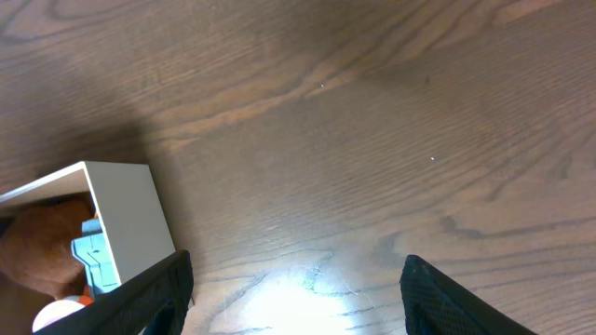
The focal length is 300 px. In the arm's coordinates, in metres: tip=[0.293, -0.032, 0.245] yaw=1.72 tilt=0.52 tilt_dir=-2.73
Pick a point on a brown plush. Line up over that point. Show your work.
Brown plush: pixel (40, 264)
Going straight down, the gripper lands at: (329, 212)
Error right in the image ≈ -0.291 m
Error up in the image ≈ -0.052 m
Image right, in the arm's axes = (cos(yaw), sin(yaw)) = (cos(1.72), sin(1.72)) = (-0.149, 0.989)
Image up, in the arm's axes = (-sin(yaw), cos(yaw)) = (-0.989, -0.149)
Move = error right * image right + error up * image up = -0.291 * (-0.149, 0.989) + (-0.052) * (-0.989, -0.149) = (0.095, -0.280) m
Target = tip + move = (0.293, -0.032) + (0.095, -0.280) = (0.388, -0.312) m
Length of the move = sqrt(0.095^2 + (-0.280)^2) = 0.296 m
Lined up already (within 0.02 m)? 0.296 >= 0.02, so no
